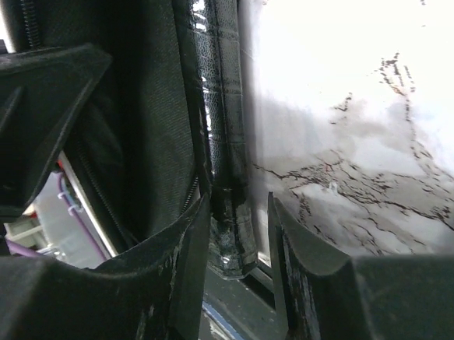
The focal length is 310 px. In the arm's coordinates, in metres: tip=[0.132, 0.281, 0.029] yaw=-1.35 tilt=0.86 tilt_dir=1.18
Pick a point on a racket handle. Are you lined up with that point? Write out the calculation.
Racket handle: pixel (222, 93)
Spot straight below the gripper: (238, 205)
Error right in the picture ≈ -0.004 m
Error up in the picture ≈ 0.053 m
Picture right, in the arm's axes = (cos(yaw), sin(yaw)) = (cos(-1.35), sin(-1.35)) = (0.219, -0.976)
Picture up, in the arm's axes = (-sin(yaw), cos(yaw)) = (0.976, 0.219)
Move = error right × picture right + error up × picture up = -0.004 × (0.219, -0.976) + 0.053 × (0.976, 0.219) = (0.051, 0.016) m
Goal = tip + move = (0.132, 0.281) + (0.051, 0.016) = (0.183, 0.297) m
Length of the move = √(0.051² + 0.016²) = 0.053 m
Lined up (within 0.02 m)? 0.053 ≥ 0.02, so no
